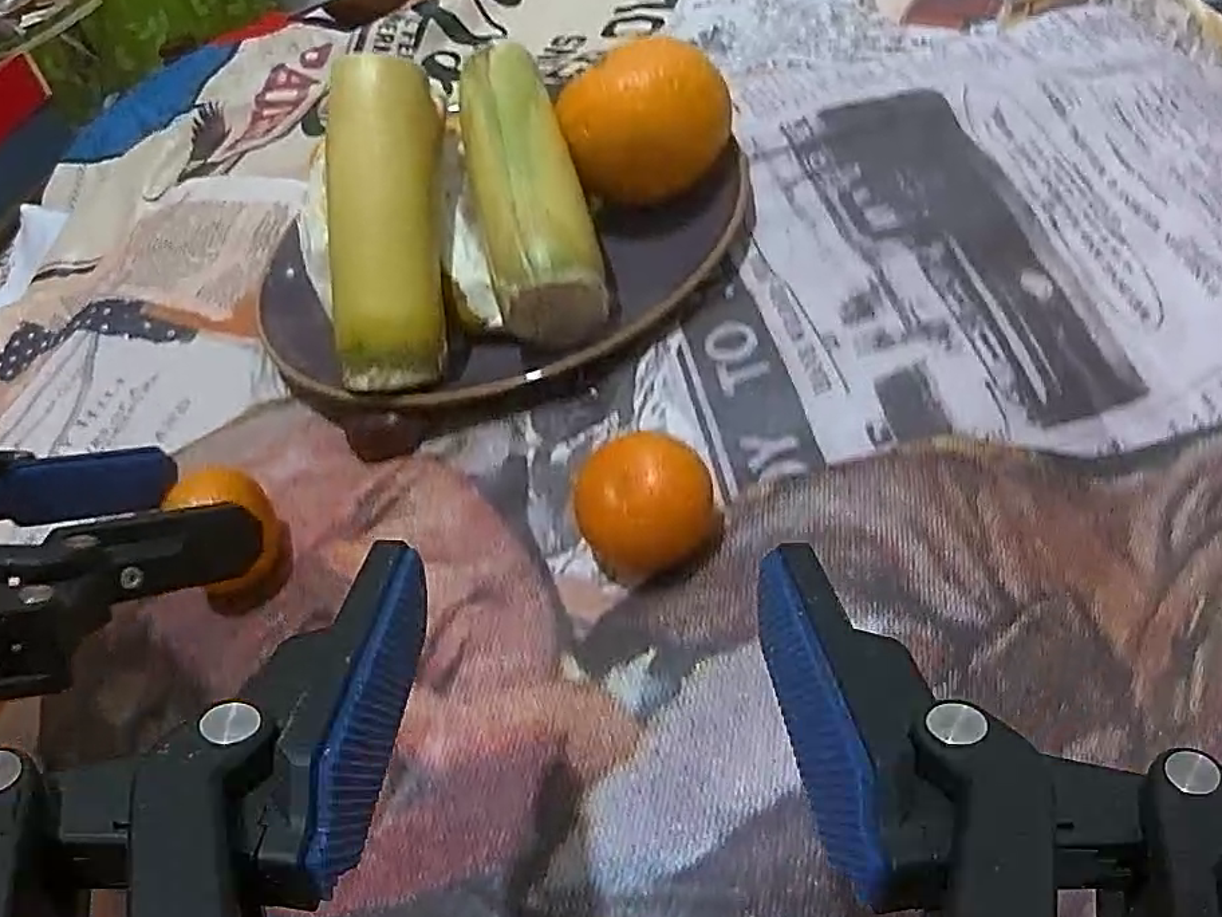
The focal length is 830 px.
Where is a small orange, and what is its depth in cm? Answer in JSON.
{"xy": [643, 119], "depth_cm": 27.1}
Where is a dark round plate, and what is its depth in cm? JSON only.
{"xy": [658, 254], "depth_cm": 28.1}
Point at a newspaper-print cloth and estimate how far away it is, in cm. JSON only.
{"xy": [1104, 392], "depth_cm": 21.1}
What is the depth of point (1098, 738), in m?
0.144
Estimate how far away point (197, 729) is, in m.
0.073
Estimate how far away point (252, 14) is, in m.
1.625
